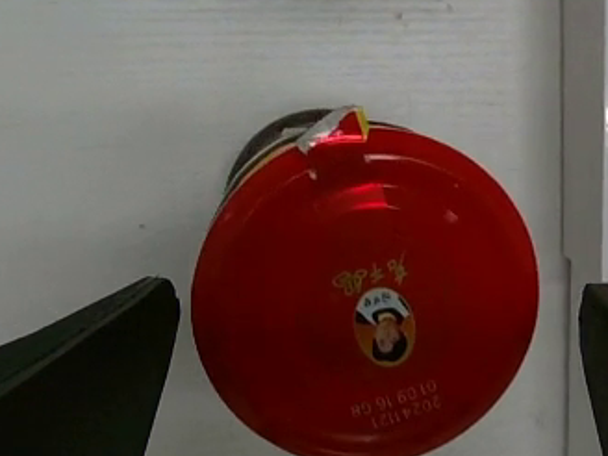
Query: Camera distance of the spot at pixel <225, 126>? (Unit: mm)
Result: 260
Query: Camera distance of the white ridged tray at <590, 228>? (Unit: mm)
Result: 242
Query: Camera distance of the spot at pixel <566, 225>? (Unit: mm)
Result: 266
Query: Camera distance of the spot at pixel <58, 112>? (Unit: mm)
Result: 257
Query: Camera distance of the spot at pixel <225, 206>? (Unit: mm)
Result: 133
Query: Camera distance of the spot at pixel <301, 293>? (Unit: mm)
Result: 133
